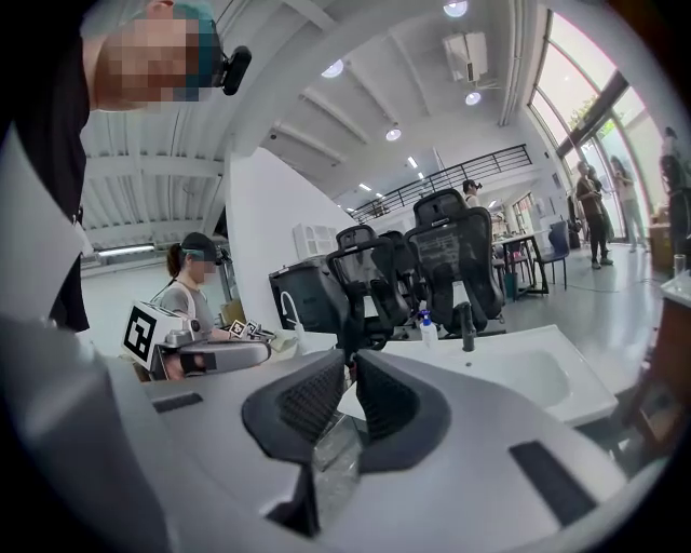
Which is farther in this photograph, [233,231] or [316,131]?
[316,131]

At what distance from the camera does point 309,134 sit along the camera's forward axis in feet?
14.96

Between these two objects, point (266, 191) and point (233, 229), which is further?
point (266, 191)

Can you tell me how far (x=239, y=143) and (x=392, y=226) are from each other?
17.516 feet

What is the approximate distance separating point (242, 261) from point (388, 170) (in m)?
6.13

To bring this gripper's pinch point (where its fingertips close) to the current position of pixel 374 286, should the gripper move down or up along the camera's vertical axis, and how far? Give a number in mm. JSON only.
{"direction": "down", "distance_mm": 62}

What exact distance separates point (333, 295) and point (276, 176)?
277.5cm

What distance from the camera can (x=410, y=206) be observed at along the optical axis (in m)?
5.45

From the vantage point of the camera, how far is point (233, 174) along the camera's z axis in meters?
1.26

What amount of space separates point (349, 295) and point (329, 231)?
2.31 m

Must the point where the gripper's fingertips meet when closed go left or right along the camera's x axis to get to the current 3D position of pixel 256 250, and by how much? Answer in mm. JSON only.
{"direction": "left", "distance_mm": 879}

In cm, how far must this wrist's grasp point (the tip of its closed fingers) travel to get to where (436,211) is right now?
92.1

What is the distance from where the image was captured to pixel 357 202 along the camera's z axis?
664.3 centimetres

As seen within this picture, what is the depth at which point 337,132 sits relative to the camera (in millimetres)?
4765

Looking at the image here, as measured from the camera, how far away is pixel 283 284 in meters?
1.36

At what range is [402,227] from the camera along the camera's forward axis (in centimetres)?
564.4

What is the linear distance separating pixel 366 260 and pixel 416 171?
227.59 inches

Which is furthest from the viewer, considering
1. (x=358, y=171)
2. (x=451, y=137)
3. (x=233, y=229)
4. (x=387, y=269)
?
(x=358, y=171)

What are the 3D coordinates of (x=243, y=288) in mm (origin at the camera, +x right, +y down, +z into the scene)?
(-922, 157, 1255)

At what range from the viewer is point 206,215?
2075 mm

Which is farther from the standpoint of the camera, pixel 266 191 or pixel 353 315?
pixel 266 191

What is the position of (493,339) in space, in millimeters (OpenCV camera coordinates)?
(527, 254, 457)

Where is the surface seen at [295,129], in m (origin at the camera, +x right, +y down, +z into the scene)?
(-1.796, -4.616, 4.168)

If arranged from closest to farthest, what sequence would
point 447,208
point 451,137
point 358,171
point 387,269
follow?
point 447,208, point 387,269, point 451,137, point 358,171

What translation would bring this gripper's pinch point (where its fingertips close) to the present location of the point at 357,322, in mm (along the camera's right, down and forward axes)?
(63, 334, 1080)

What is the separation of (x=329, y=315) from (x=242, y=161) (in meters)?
1.82

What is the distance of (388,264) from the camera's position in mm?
1081
